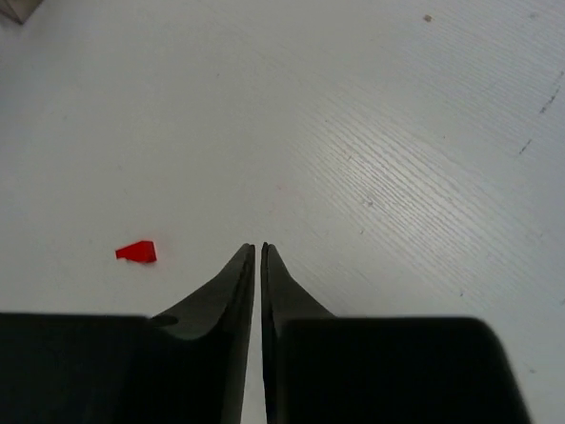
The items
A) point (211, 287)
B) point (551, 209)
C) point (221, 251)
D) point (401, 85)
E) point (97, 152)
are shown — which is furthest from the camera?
point (97, 152)

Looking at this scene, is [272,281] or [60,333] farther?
[272,281]

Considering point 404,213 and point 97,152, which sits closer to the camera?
point 404,213

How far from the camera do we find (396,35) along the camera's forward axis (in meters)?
0.31

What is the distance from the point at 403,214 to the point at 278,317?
8.98 inches

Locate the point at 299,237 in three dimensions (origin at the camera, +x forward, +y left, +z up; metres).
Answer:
(0.306, -0.014, -0.021)

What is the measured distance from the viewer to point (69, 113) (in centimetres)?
40.5

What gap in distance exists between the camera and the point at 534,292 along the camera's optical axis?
0.828 feet

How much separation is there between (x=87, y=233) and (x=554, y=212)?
401 millimetres

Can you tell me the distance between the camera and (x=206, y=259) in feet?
1.08

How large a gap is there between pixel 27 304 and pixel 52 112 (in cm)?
21.2

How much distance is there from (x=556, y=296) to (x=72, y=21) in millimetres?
539

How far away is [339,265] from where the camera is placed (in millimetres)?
293

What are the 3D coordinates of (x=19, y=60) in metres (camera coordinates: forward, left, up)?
(0.443, 0.321, 0.185)

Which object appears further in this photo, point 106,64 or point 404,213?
point 106,64

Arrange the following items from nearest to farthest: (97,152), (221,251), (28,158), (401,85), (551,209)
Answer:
1. (551,209)
2. (401,85)
3. (221,251)
4. (97,152)
5. (28,158)

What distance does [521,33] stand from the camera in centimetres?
27.9

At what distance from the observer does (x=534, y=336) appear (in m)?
0.25

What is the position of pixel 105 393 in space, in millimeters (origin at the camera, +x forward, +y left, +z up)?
(31, 15, -15)

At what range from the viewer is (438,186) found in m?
0.28

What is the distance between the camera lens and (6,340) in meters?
0.03

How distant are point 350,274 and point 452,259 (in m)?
0.07

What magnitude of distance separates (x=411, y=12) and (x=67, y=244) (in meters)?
0.39
